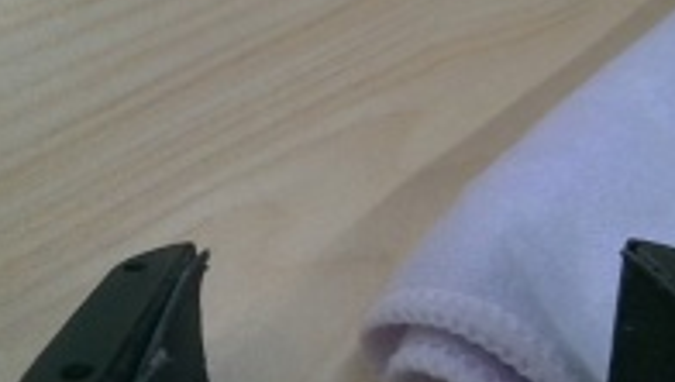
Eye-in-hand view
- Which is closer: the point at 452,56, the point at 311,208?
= point at 311,208
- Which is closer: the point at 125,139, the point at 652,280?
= point at 652,280
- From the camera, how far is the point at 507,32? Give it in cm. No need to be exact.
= 19
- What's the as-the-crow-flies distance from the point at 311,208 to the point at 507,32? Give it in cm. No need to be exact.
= 8
